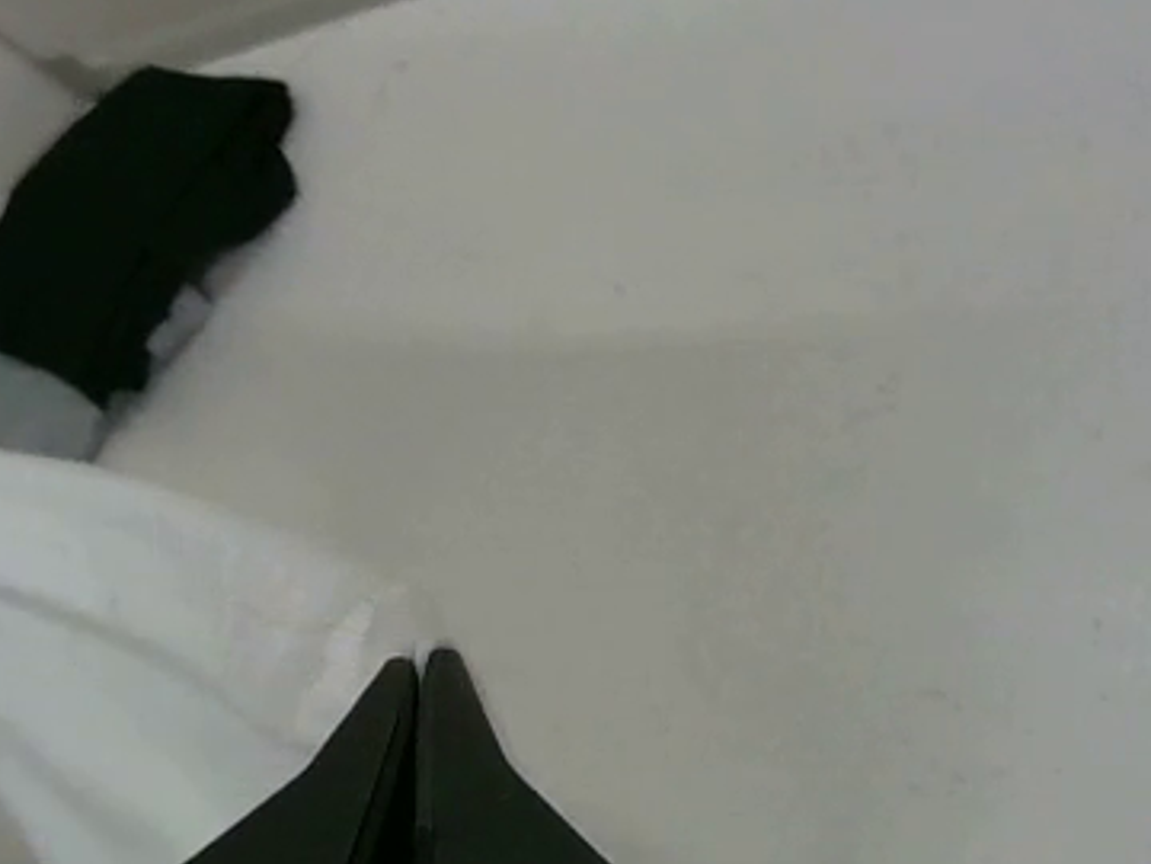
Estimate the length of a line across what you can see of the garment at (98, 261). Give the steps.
True size ≈ 21.3 cm
Endpoints: (18, 361), (243, 82)
Size in the image = √((243 - 18)² + (361 - 82)²) = 358 px
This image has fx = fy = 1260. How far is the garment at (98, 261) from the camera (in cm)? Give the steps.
Depth = focal length · true size / size in the image = 1260 · 21.3 / 358 = 75.0 cm
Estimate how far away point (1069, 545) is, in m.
0.426
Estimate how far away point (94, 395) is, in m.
0.724
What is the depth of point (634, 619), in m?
0.515
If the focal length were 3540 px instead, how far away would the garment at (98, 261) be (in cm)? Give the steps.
Depth = focal length · true size / size in the image = 3540 · 21.3 / 358 = 210.6 cm
